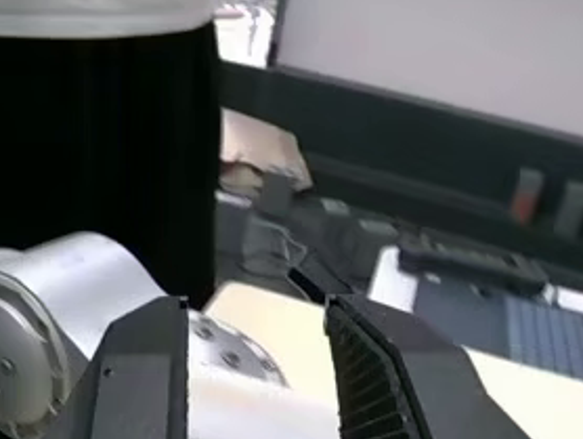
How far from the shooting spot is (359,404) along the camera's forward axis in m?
0.086

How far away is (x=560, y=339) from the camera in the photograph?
3.115 feet

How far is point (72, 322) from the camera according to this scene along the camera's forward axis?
23.7 centimetres

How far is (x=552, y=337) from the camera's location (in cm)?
94.9

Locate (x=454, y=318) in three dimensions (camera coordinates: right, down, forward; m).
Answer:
(0.178, 0.111, 0.940)

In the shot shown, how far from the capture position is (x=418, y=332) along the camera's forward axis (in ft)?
0.294

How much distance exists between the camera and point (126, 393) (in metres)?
0.073

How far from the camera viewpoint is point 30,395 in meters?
0.241

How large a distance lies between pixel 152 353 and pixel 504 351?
87.7 cm

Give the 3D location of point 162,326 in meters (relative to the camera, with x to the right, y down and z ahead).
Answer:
(-0.014, 0.011, 0.086)

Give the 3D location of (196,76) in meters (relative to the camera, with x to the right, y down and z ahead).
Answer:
(-0.103, -0.153, 0.884)

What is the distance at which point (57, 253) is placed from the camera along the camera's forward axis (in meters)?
0.256

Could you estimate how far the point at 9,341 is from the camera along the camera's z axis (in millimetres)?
239
